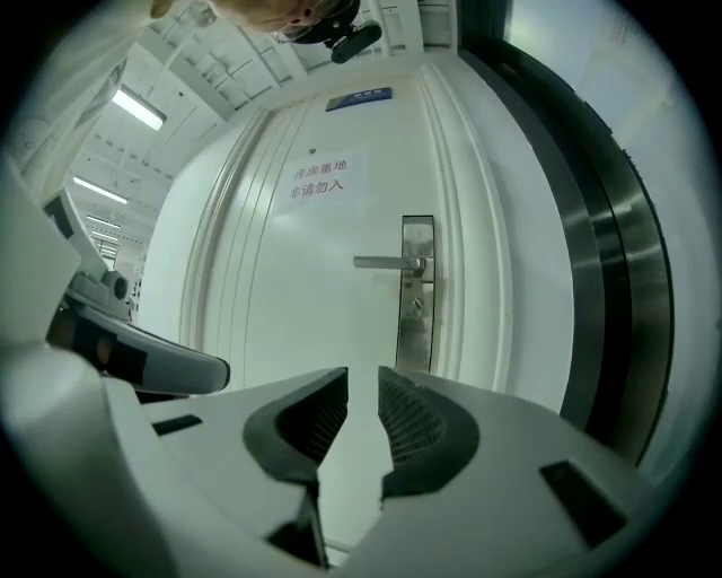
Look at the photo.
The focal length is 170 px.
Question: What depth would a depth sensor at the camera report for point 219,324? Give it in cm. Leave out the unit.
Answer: 50.0

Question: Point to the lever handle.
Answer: 386,264

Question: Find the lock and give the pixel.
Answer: 420,305

